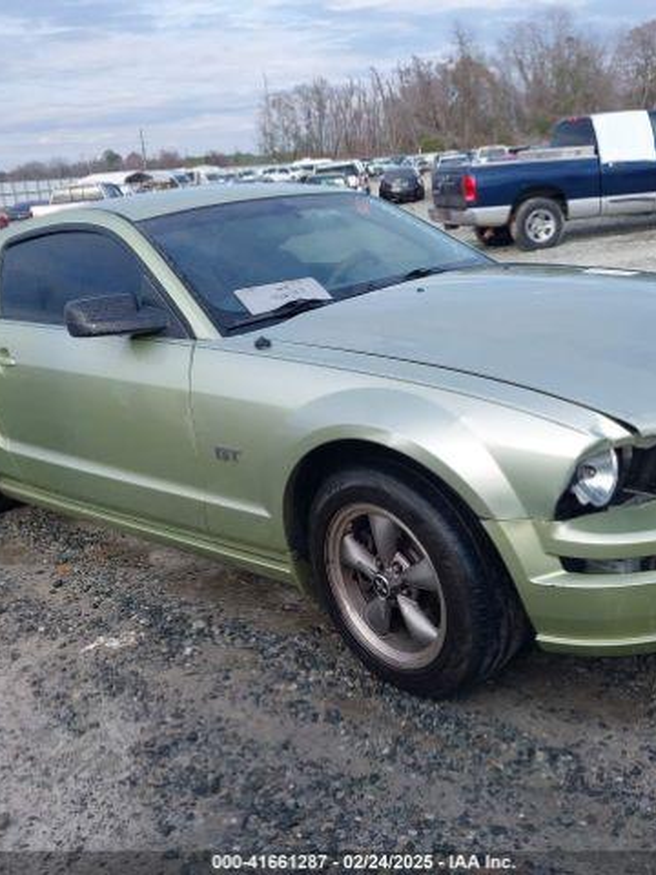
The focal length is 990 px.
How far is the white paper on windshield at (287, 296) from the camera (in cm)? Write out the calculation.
Edge pixels: (241, 304), (327, 290)
Actual size ≈ 32.0 cm
Size in the image = sqrt((327 - 241)^2 + (304 - 290)^2) = 87 px
Depth = focal length * actual size / size in the image = 990 * 32.0 / 87 = 364.1 cm
